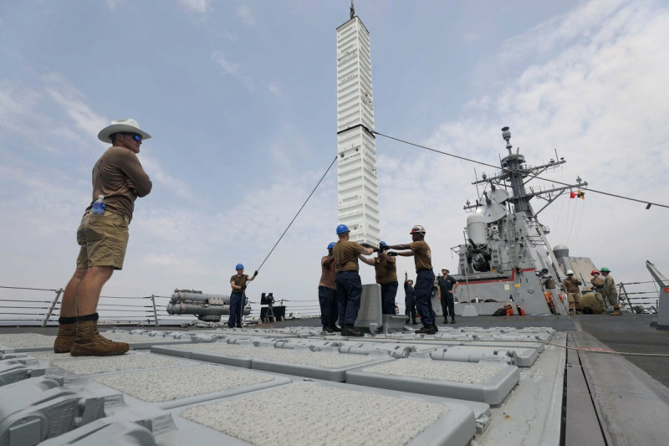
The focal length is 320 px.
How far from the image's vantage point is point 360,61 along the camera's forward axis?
7895mm

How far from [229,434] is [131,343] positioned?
2567 millimetres

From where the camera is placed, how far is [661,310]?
18.2 feet

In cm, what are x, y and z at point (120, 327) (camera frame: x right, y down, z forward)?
(-521, 254, 787)

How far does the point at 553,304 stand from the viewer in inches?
555

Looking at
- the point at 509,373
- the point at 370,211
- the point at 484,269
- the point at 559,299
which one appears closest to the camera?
the point at 509,373

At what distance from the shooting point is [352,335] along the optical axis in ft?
13.7

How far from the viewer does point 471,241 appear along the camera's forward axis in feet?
56.3

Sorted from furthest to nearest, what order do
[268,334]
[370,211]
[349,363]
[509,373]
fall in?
1. [370,211]
2. [268,334]
3. [349,363]
4. [509,373]

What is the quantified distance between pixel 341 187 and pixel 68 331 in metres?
5.67

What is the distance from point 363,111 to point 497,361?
6694mm

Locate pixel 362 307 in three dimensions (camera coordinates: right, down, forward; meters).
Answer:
(0.41, 1.24, 4.75)

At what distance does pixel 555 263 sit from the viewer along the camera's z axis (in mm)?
18234

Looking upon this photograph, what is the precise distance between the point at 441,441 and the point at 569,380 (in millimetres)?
1244

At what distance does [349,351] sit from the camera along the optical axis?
2.03 meters

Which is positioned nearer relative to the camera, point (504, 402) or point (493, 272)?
point (504, 402)

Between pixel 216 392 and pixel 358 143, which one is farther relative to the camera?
pixel 358 143

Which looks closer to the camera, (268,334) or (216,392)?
(216,392)

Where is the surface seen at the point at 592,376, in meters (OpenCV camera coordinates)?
(1.27, 0.75, 1.60)

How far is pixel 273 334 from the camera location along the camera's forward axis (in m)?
4.28

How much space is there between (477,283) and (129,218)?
1607cm

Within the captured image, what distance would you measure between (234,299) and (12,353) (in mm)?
6037

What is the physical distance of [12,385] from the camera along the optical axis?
0.79 meters
